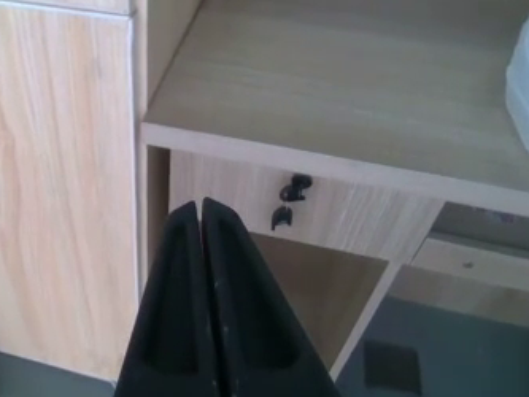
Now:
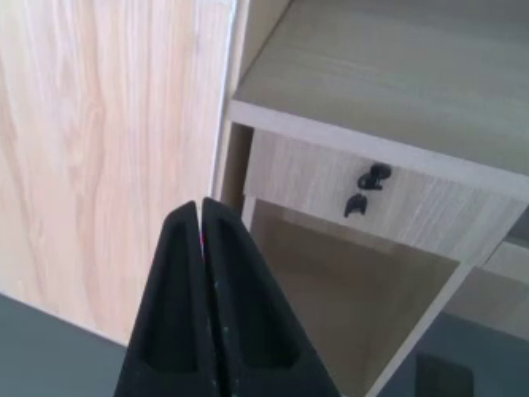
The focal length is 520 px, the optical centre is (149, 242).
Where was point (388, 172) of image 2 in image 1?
[309, 182]
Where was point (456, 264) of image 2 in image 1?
[386, 263]
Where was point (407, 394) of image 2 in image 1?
[358, 384]
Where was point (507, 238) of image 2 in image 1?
[430, 235]
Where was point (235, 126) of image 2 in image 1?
[151, 148]
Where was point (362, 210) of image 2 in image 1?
[289, 221]
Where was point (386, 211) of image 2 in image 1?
[313, 220]
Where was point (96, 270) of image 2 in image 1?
[31, 303]
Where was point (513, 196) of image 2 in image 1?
[431, 195]
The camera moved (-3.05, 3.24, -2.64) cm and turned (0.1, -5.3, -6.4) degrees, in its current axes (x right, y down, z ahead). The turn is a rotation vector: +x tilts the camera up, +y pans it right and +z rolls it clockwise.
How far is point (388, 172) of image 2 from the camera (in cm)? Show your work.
In image 1: (309, 182)
Lens distortion: small
With the camera's turn undone = (309, 182) rotated by (-0.1, 5.3, 6.4) degrees = (369, 202)
Disparity in y = 202 - 172 = 30 px
Pixels from centre = 202 - 242 = -40 px
Depth = (focal length * move down - pixels from centre * move ahead) / disparity = (520 * 3.24 - (-40) * (-2.64)) / 30 = (1684.8 - 105.6) / 30 = 1579.2 / 30 = 52.6 cm
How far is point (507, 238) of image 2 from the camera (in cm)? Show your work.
In image 1: (430, 235)
Lens distortion: small
With the camera's turn undone = (430, 235) rotated by (-0.1, 5.3, 6.4) degrees = (494, 271)
Disparity in y = 271 - 238 = 33 px
Pixels from centre = 271 - 242 = 29 px
Depth = (focal length * move down - pixels from centre * move ahead) / disparity = (520 * 3.24 - 29 * (-2.64)) / 33 = (1684.8 - (-76.56)) / 33 = 1761.36 / 33 = 53.4 cm
